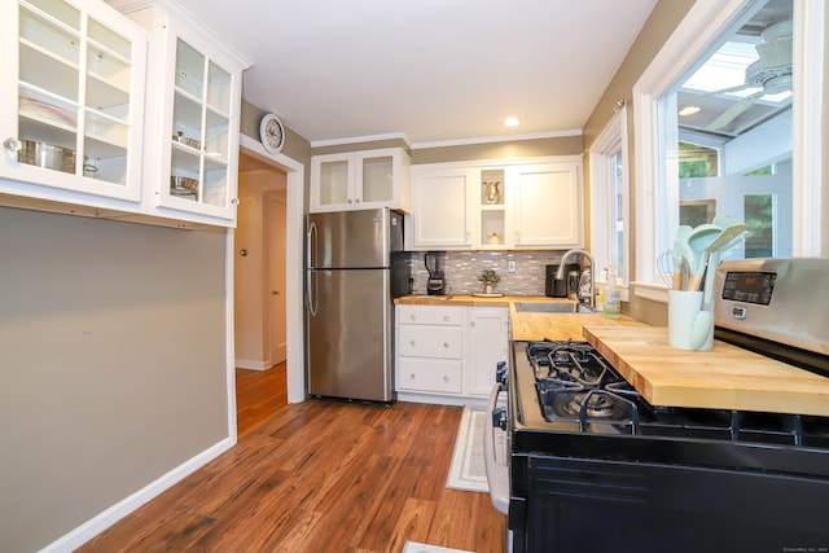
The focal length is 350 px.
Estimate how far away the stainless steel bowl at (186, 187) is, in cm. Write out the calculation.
Opposite edges: (170, 184), (198, 189)
Actual size ≈ 13.4 cm
Apparent size = √((198 - 170)² + (189 - 184)²) = 28 px
Depth = focal length · actual size / apparent size = 350 · 13.4 / 28 = 167.5 cm
